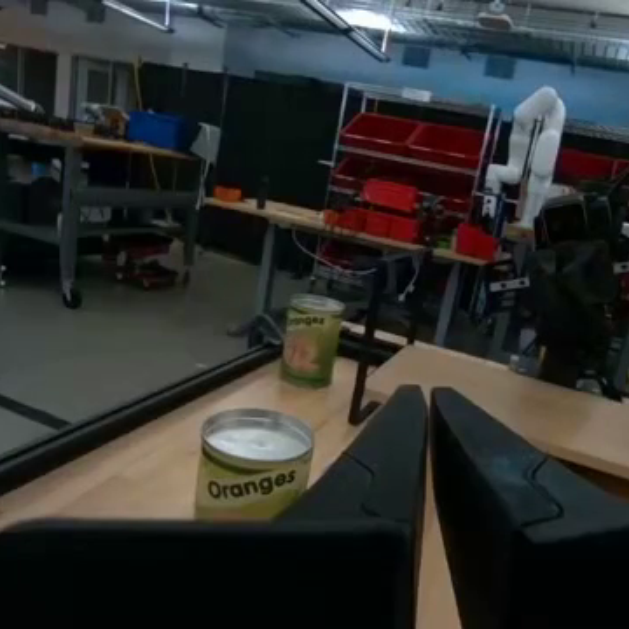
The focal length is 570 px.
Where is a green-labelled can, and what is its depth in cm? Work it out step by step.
Location: (317, 311)
Edge pixels: (285, 336), (337, 345)
Span in pixels = √((337 - 285)² + (345 - 336)²) = 53 px
Real span ≈ 6.4 cm
Depth = focal length · real span / span in pixels = 570 · 6.4 / 53 = 68.8 cm
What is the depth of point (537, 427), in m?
0.581
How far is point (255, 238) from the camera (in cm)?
525.1
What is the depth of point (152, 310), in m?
3.816
